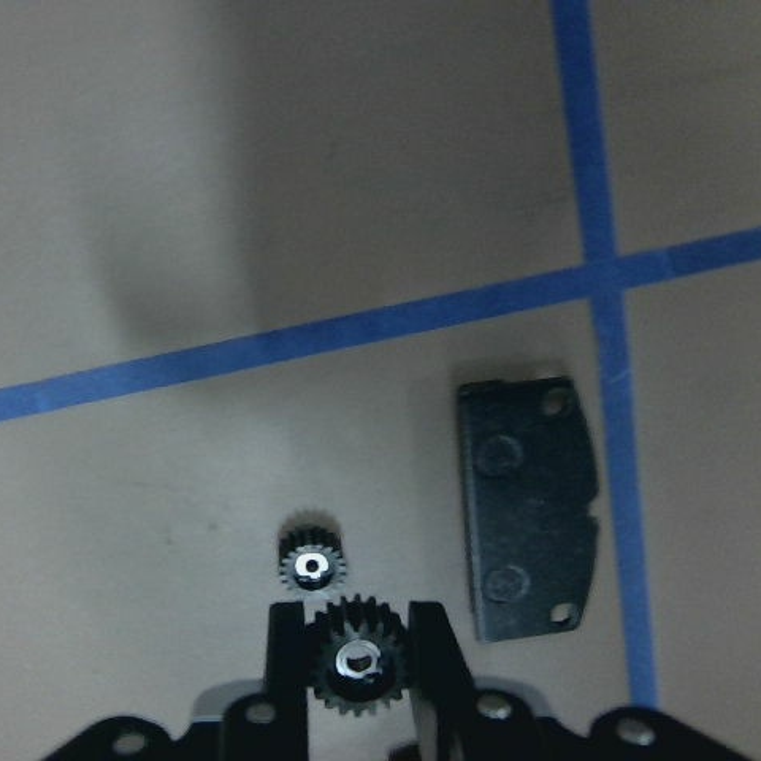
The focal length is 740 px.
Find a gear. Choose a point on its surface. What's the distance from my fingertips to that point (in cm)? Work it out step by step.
Where the fingertips would meet: at (356, 647), depth ≈ 16.0 cm
Gear: at (360, 638), depth ≈ 15.2 cm
Ahead = object depth - fingertip depth = 15.2 - 16.0 = -0.8 cm
Right of the fingertips ≈ 0.0 cm
Down from the fingertips ≈ -0.5 cm
Distance = sqrt(ahead^2 + right^2 + down^2) = sqrt((-0.8)^2 + 0.0^2 + (-0.5)^2) = 0.9 cm
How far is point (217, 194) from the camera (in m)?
0.20
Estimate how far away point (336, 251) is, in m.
0.21
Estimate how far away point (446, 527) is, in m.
0.24
